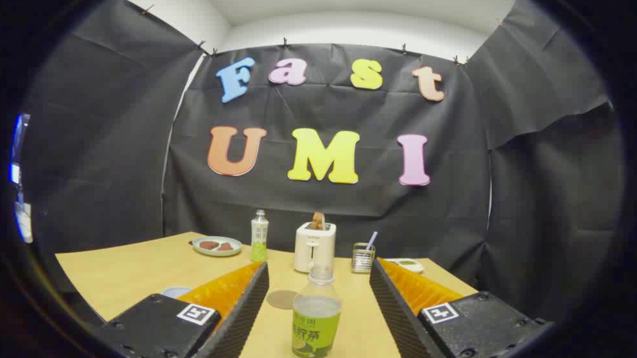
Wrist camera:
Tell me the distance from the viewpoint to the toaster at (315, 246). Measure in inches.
About 23.3 inches.
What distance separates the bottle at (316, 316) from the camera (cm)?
About 18.7 centimetres.
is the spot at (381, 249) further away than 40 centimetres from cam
Yes.
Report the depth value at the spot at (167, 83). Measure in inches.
About 33.0 inches.
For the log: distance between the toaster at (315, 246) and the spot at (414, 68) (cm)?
About 118.9 centimetres.
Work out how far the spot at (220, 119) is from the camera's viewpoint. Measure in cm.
About 100.4 centimetres.
